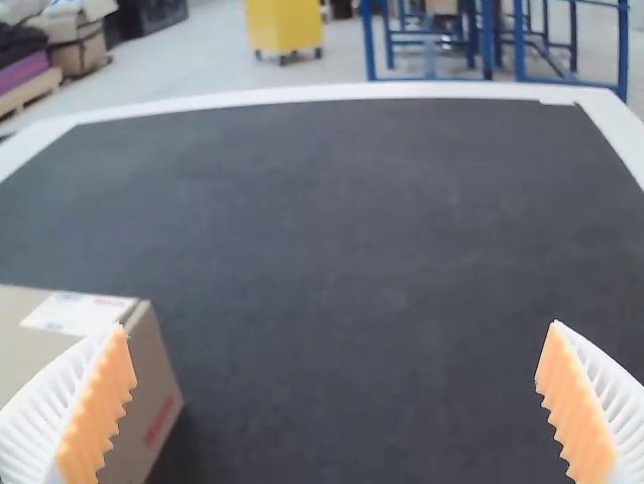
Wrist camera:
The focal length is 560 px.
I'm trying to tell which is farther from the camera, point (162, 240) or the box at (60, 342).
point (162, 240)
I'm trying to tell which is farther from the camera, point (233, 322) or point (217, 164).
point (217, 164)
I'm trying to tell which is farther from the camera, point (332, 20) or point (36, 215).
point (332, 20)
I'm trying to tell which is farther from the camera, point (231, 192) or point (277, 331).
point (231, 192)
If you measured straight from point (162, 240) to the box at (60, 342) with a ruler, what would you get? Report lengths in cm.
30.1
